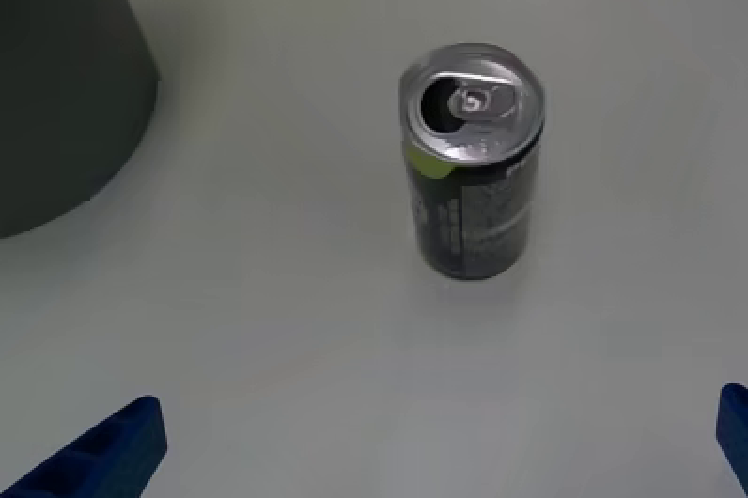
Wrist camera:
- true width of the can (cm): 4.8
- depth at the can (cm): 25.0
